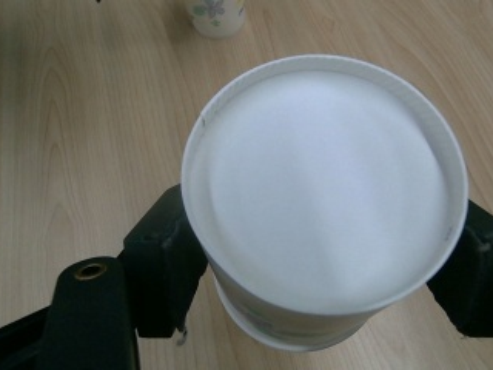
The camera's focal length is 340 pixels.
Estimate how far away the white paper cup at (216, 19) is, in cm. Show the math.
Actual span ≈ 5.1 cm
Edge pixels: (191, 19), (244, 19)
Apparent span = 244 - 191 = 53 px
Distance from the camera = focal length * actual span / apparent span = 340 * 5.1 / 53 = 32.7 cm
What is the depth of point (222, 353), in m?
0.230
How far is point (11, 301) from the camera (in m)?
0.245
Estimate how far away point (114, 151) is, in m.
0.291
